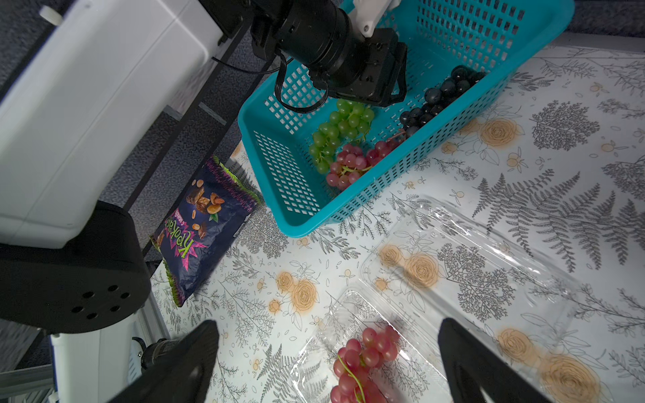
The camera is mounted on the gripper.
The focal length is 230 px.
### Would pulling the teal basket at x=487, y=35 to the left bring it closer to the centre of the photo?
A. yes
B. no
A

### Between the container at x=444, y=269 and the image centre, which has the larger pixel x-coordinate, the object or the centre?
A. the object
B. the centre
A

